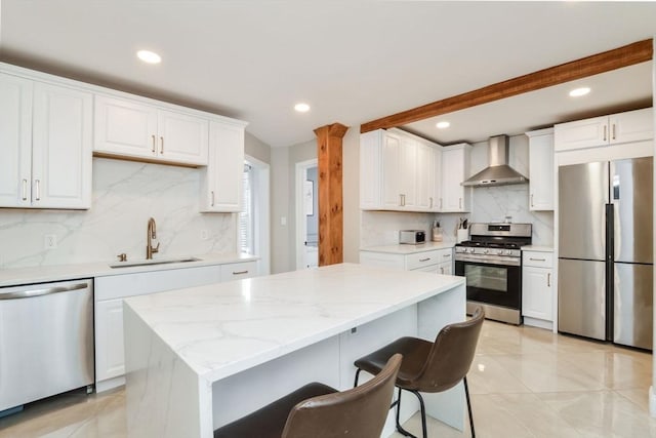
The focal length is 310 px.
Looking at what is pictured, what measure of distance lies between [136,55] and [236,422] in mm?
2331

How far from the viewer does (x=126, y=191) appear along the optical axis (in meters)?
2.80

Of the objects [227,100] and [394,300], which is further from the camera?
[227,100]

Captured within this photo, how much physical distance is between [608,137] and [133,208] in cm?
465

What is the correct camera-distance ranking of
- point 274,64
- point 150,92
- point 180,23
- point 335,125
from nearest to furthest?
point 180,23, point 274,64, point 150,92, point 335,125

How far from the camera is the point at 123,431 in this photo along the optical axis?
1.83 meters

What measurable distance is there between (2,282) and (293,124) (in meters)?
2.80

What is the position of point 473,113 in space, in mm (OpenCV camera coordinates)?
(1560, -1136, 3342)

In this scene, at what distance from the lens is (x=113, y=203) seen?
2.73 m

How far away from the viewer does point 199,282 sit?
263cm

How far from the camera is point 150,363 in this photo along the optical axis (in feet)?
3.38

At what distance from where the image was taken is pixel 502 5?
165 cm

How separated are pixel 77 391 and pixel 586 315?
4.51 m

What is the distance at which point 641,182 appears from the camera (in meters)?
2.82

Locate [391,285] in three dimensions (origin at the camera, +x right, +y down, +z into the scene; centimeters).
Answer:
(33, 35, 165)

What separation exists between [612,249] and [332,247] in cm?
277

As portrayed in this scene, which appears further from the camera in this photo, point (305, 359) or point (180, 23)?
point (180, 23)

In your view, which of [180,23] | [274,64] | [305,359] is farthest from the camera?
[274,64]

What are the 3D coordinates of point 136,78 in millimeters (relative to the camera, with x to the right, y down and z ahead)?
(-1516, -1113, 2463)

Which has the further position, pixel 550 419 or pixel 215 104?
pixel 215 104

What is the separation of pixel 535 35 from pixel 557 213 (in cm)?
215

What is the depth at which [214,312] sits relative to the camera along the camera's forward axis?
1182 millimetres

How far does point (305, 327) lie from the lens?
40.3 inches
